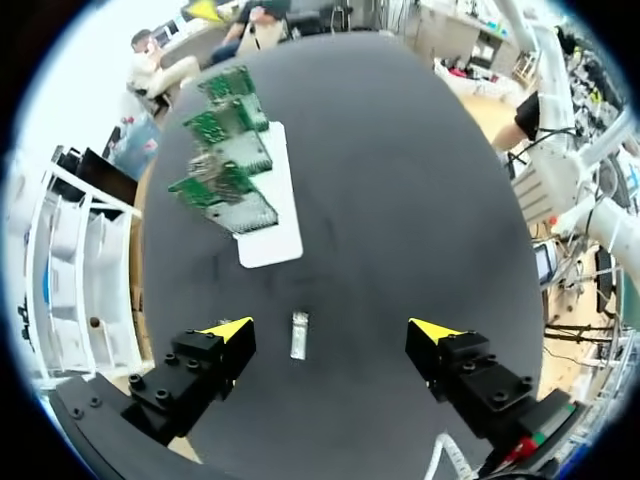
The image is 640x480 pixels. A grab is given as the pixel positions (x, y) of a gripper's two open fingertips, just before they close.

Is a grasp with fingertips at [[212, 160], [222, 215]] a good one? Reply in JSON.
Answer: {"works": true}

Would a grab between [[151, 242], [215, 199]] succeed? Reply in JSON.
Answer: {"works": false, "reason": "finger_hits_object"}

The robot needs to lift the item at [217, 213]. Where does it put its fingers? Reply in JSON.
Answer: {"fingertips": [[169, 211], [255, 163]]}

